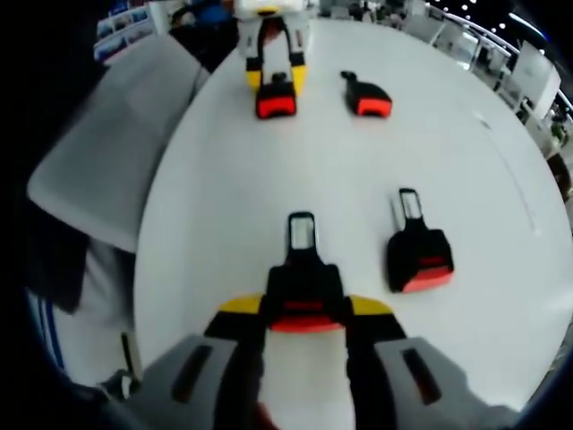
[request] camera to the surface at (390, 126) distance pls
Options: 10.2 centimeters | 20.3 centimeters | 5.1 centimeters | 2.6 centimeters
[reply] 20.3 centimeters
[request] camera to the surface at (395, 136) distance pls
Options: 73.3 centimeters | 37.8 centimeters | 19.5 centimeters
[reply] 19.5 centimeters
[request] camera to the surface at (281, 189) distance pls
Options: 17.2 centimeters | 8.4 centimeters | 35.0 centimeters
[reply] 17.2 centimeters
